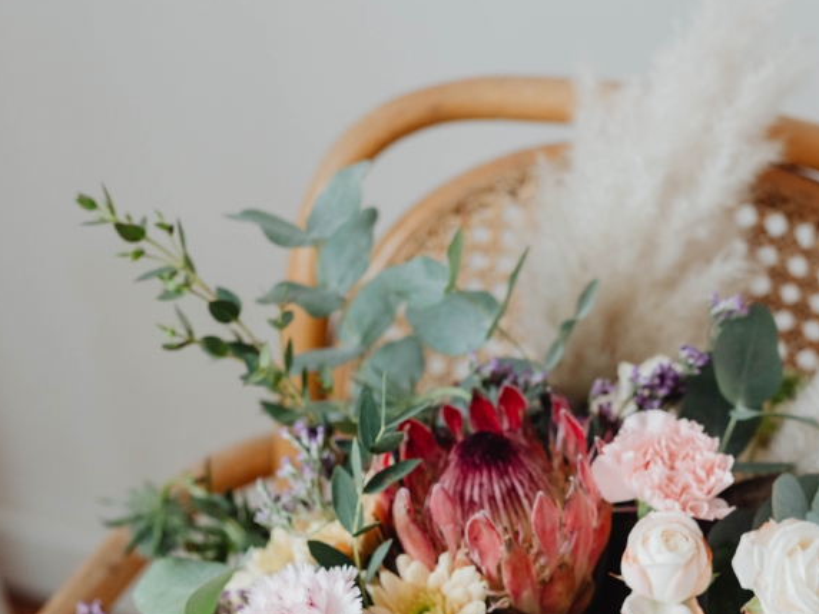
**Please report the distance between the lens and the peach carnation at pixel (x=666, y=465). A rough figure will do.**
775 millimetres.

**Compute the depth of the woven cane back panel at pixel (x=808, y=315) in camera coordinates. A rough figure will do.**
1027 millimetres.

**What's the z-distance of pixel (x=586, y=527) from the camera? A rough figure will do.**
769 millimetres.

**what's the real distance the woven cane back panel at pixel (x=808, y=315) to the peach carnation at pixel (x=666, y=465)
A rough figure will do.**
283 millimetres.

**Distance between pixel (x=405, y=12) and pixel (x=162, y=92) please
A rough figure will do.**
221 millimetres.

